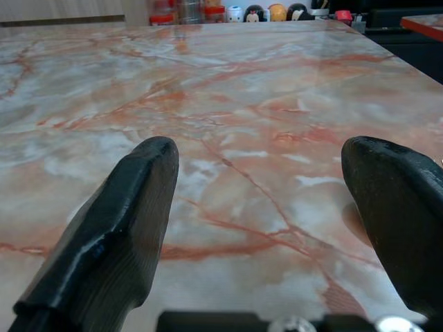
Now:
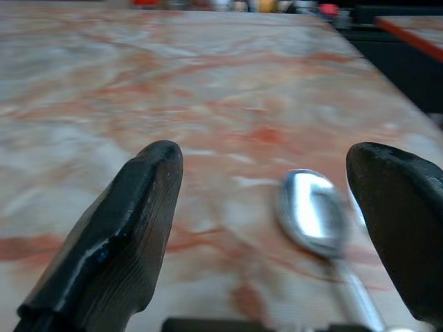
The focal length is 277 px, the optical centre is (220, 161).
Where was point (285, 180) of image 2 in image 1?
hidden
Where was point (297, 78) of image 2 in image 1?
[334, 79]
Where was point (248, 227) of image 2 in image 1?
[322, 226]
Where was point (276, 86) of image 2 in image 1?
[315, 88]
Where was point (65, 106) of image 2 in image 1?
[108, 116]
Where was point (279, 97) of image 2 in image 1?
[320, 97]
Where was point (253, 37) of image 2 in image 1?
[280, 43]
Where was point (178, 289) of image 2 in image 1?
[264, 291]
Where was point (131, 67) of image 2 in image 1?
[165, 77]
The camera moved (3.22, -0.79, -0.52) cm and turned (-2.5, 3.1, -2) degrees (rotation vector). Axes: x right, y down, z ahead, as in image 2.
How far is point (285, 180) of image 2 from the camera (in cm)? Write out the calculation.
In image 1: hidden, so can't triangulate
Depth ≈ 18.5 cm
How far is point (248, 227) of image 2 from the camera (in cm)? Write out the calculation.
In image 1: (322, 226)
Lens distortion: small
Without the rotation = (322, 226) rotated by (2.5, -3.1, 2) degrees = (302, 215)
Parallax in x = 302 - 248 = 54 px
Pixels from centre = 302 - 220 = 82 px
Depth = (focal length · move right - pixels from centre · move ahead) / parallax = (277 · 3.22 - 82 · (-0.52)) / 54 = (891.94 - (-42.64)) / 54 = 934.58 / 54 = 17.3 cm
